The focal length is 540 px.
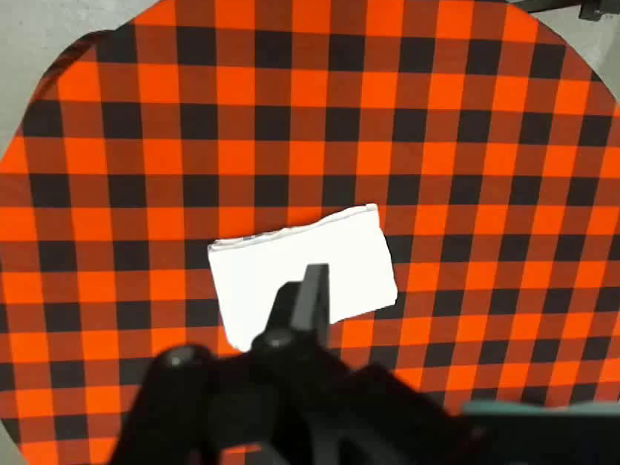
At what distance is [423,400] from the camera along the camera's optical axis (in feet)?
0.293

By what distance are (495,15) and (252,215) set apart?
367mm

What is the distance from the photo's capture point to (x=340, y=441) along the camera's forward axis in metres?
0.094

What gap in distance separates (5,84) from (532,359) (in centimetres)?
118.6

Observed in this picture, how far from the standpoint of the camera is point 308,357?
110mm

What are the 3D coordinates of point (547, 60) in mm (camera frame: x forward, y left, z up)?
(618, -283, 206)

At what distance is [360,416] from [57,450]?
807 mm

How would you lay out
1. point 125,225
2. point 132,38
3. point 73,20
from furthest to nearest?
1. point 73,20
2. point 125,225
3. point 132,38

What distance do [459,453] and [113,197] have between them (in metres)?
0.634

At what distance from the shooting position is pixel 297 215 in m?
0.674

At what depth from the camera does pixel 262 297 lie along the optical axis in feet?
2.291

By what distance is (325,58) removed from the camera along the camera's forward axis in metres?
0.607

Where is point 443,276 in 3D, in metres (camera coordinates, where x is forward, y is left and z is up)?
(0.709, -0.178, -0.058)

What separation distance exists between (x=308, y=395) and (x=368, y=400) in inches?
0.56

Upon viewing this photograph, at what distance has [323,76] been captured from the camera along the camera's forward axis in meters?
0.615

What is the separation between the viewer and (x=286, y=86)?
2.027 feet

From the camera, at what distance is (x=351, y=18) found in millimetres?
592

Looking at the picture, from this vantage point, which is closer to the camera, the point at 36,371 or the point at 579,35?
the point at 36,371

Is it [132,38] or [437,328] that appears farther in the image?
[437,328]

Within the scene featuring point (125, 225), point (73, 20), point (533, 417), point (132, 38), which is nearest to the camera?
point (533, 417)

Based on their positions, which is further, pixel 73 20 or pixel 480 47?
pixel 73 20

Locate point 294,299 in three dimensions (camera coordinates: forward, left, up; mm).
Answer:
(141, 4, -17)

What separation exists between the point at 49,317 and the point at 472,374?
559mm
